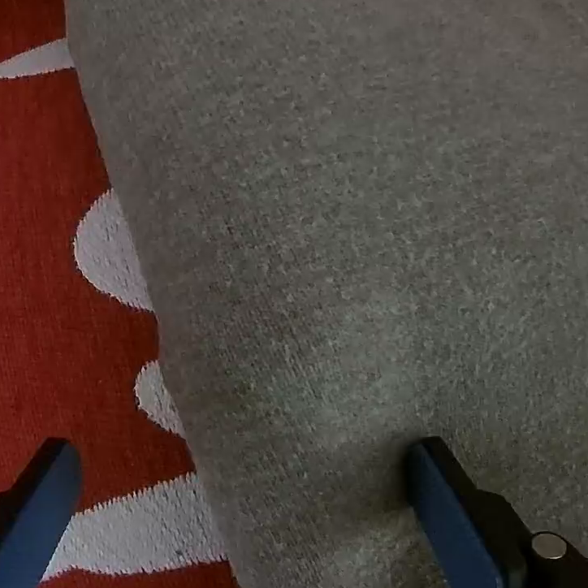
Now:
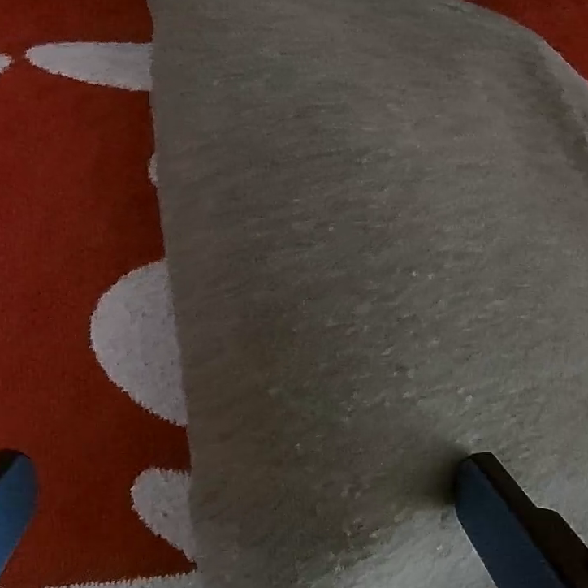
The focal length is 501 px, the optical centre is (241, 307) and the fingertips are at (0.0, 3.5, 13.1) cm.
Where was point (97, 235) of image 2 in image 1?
[64, 183]
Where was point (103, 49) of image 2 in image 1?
[46, 48]
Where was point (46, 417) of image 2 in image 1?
[46, 343]
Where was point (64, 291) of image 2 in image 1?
[45, 235]
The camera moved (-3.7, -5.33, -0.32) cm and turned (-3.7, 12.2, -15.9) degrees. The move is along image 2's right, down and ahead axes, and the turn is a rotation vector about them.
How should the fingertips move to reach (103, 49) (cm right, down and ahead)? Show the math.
Same point in image 1: (46, 48)
Lens distortion: too large to triangulate
Estimated depth: about 16.4 cm
Right of the camera: about -5.2 cm
Down from the camera: about -9.6 cm
Offset = (right, down, depth) - fingertips = (-5.2, -9.6, 16.4) - (0.0, 3.5, 13.1) = (-5.2, -13.1, 3.3) cm
Between the fingers? no
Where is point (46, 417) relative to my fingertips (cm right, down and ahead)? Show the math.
Same point in image 1: (46, 343)
Lens distortion: large, but it mostly cancels out here
Corrected for the turn = (46, 343) rotated by (3.7, -12.2, 15.9) degrees = (-87, 236)
Shift in y = 236 - 417 = -181 px
Pixels from centre = 236 - 307 = -71 px
Depth = (focal length * move down - pixels from centre * move ahead) / shift = (501 * (-5.33) - (-71) * (-0.32)) / (-181) = (-2670.33 - 22.72) / (-181) = -2693.05 / (-181) = 14.9 cm
Right of the camera: about -6.2 cm
Down from the camera: about 3.5 cm
Offset = (right, down, depth) - fingertips = (-6.2, 3.5, 14.9) - (0.0, 3.5, 13.1) = (-6.2, 0.0, 1.8) cm
Between the fingers? no
